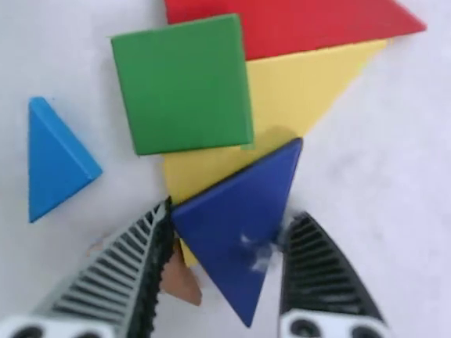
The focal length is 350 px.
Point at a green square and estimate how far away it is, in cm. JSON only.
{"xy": [183, 84], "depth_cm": 9.4}
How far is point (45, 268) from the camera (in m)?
0.146
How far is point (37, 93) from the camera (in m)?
0.122
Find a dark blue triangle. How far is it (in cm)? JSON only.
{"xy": [237, 220], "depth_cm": 11.4}
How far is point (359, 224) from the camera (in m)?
0.118
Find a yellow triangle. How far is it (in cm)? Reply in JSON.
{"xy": [297, 92], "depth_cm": 10.2}
